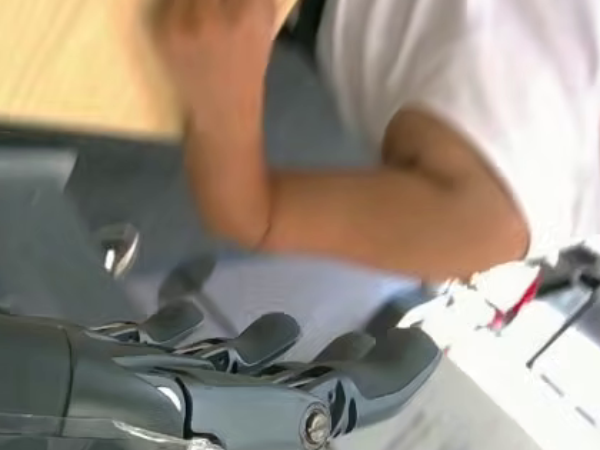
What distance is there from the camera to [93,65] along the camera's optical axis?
0.443 meters

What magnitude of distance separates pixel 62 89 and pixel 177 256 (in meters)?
2.015

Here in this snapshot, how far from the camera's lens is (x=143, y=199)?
1.983m

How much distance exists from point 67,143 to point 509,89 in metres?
1.244

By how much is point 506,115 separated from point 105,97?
38.2 cm

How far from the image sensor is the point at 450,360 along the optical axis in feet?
19.475

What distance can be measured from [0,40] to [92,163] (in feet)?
4.456

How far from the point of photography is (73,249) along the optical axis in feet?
4.519

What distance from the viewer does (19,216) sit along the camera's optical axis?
4.428ft

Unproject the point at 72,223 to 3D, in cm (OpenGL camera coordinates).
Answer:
(-54.5, 0.4, -142.7)

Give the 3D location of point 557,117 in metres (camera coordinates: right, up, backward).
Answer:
(0.250, 0.105, -0.619)

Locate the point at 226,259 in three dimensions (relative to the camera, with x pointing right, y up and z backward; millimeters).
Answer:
(-336, -153, -2760)

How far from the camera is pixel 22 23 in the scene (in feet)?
1.242

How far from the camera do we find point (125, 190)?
1874mm

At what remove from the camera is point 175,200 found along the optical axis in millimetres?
2122

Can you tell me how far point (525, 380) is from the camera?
5.942 meters
